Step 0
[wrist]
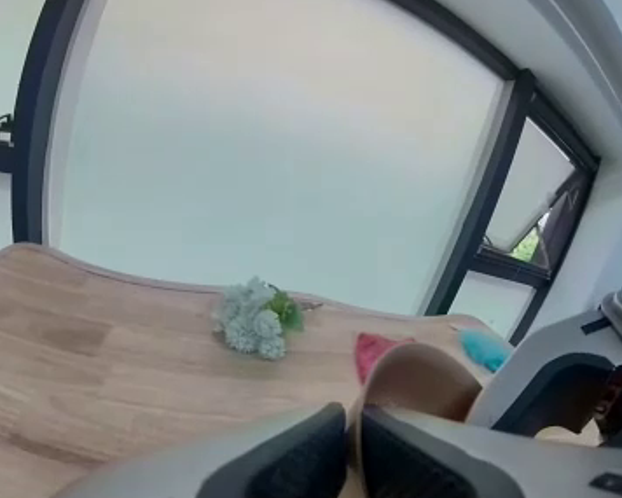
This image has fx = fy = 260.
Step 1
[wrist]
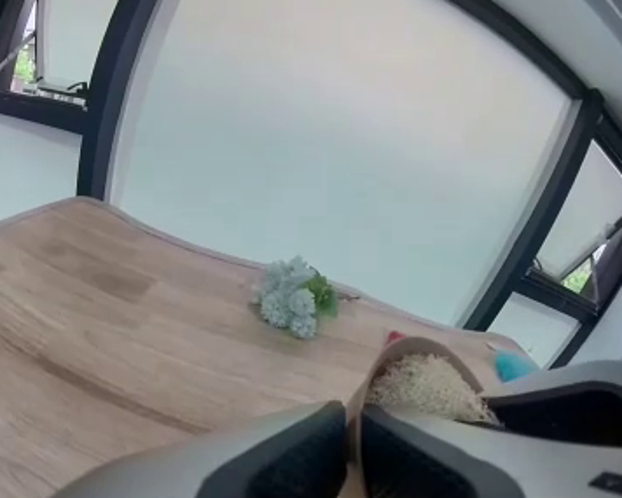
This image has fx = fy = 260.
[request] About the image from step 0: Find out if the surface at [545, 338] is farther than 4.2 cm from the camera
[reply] yep
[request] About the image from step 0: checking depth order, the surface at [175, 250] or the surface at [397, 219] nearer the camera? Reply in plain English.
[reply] Pretty sure it's the surface at [175, 250].
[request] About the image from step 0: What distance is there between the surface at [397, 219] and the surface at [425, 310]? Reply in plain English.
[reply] Just about 47.2 cm.
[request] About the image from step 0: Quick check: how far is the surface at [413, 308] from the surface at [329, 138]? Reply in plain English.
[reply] About 84.2 cm apart.
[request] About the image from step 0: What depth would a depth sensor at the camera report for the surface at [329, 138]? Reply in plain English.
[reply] Estimated at 84.2 cm.
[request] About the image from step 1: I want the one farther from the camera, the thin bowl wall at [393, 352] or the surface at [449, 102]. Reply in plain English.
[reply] The surface at [449, 102], by depth.
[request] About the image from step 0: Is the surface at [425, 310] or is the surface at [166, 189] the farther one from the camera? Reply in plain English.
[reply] It would be the surface at [425, 310].
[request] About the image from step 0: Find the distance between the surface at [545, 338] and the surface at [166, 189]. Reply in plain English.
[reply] 92.7 cm
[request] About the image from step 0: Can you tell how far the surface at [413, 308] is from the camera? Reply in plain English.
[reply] I'd say 116.8 cm.
